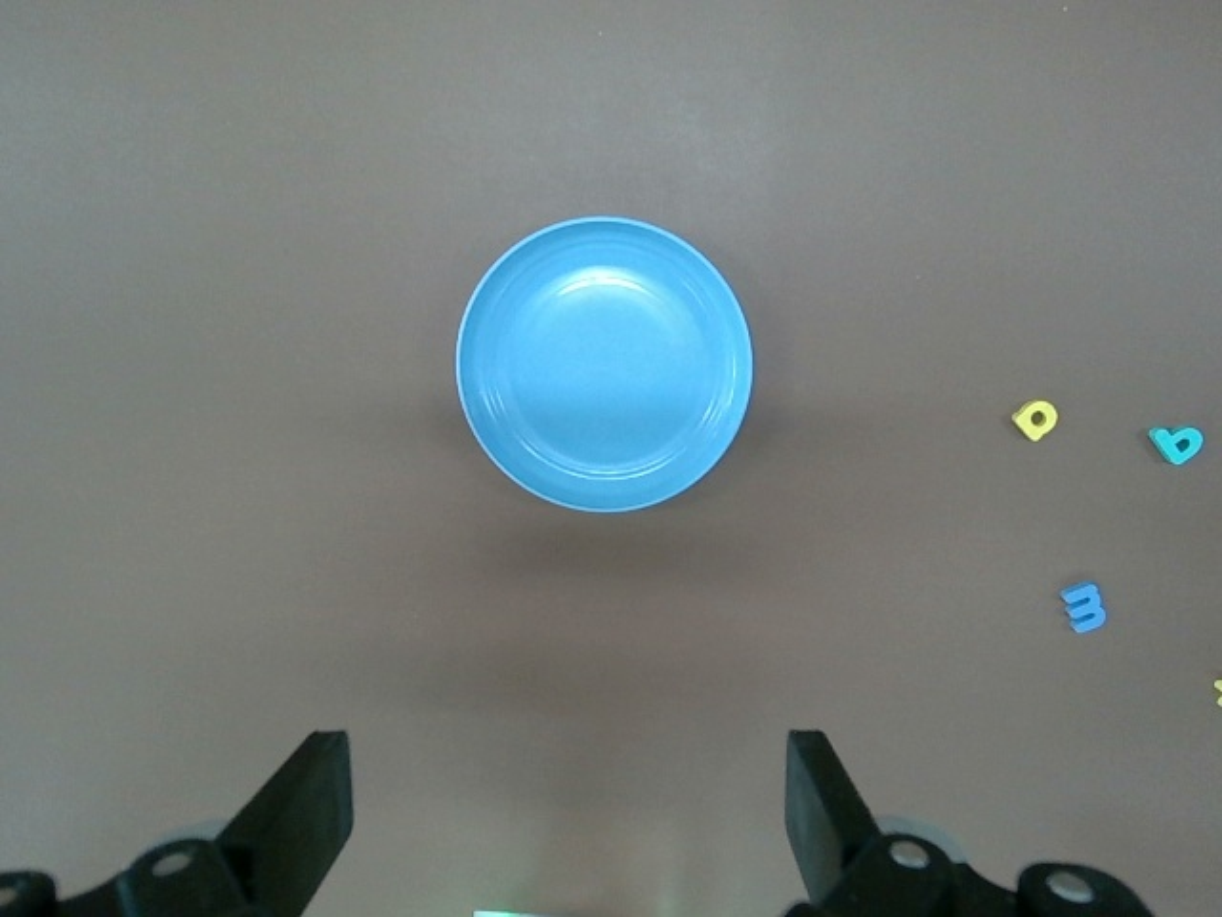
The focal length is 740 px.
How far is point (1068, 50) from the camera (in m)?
0.456
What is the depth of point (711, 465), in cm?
50.3
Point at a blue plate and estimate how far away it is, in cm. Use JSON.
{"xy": [604, 342], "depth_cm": 50.5}
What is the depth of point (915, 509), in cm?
53.7
